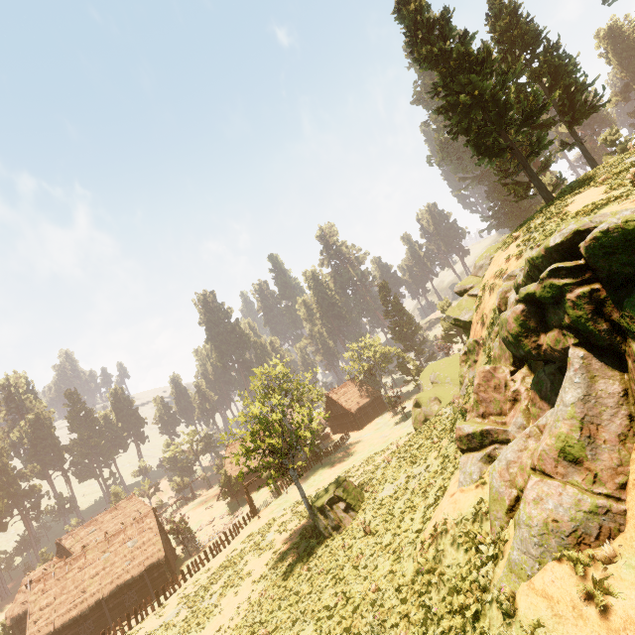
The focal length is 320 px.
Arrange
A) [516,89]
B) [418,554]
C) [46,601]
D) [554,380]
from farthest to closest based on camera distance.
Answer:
[46,601] → [516,89] → [418,554] → [554,380]

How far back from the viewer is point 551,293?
7492 mm

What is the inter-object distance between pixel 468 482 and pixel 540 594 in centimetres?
553

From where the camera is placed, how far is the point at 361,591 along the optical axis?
12891 millimetres

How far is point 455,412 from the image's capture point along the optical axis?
2036 cm

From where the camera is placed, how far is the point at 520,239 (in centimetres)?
1644

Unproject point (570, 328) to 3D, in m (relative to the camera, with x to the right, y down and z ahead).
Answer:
(5.98, 0.27, 7.52)

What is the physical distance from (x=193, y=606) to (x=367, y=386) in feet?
141

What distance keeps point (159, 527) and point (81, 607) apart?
33.7ft

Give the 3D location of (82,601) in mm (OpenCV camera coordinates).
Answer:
(-23765, 28790, 32156)

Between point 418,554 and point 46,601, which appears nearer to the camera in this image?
point 418,554

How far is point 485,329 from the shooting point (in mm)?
16453

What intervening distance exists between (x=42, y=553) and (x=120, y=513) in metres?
15.1

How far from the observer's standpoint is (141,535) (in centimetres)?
3706

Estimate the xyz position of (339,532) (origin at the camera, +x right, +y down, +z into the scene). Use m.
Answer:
(1.41, 13.54, 20.02)

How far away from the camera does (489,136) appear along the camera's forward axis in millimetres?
19328

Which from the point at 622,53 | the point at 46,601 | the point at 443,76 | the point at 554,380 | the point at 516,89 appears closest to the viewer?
the point at 554,380

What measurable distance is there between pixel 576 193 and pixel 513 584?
1777 cm

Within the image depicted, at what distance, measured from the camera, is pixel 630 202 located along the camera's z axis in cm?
1164

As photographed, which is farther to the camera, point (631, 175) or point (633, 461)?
point (631, 175)

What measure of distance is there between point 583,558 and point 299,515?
28369 mm

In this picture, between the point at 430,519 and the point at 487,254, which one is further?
the point at 487,254

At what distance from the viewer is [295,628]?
560 inches
